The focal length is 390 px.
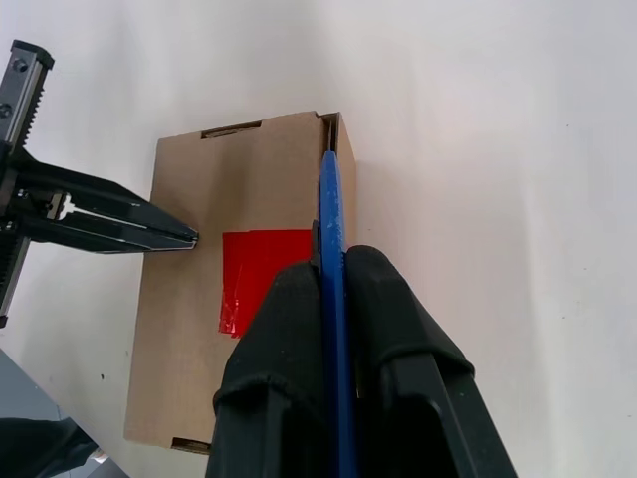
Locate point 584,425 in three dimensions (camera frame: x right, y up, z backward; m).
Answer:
(0.116, -0.080, -0.163)

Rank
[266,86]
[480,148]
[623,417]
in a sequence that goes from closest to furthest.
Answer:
[623,417] → [480,148] → [266,86]

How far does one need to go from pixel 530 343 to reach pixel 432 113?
0.419ft

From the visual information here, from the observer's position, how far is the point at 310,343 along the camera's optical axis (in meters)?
0.062

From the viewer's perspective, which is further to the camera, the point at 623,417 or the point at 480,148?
the point at 480,148

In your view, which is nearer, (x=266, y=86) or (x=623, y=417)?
(x=623, y=417)

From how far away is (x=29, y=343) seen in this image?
0.958ft

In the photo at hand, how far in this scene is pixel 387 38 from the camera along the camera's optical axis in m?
0.241

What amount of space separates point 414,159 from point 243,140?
94 mm

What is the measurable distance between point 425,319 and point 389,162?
0.545ft

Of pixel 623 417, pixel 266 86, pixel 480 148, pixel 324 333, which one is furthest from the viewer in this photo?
pixel 266 86

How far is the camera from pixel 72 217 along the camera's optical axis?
0.164 m

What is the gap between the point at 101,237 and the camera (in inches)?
6.40

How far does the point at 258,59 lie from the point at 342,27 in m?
0.062

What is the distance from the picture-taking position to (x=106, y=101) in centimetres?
32.2

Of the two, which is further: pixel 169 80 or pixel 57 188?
pixel 169 80

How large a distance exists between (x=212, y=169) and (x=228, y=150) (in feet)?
0.037

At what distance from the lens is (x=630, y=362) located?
0.532 ft

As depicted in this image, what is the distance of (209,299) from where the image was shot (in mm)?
168

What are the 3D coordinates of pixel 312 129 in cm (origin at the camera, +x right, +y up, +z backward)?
(0.2, 4.5, -17.0)

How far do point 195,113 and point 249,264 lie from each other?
0.168m

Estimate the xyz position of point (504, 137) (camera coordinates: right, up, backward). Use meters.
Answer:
(0.101, 0.049, -0.202)

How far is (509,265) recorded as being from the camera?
0.188 meters
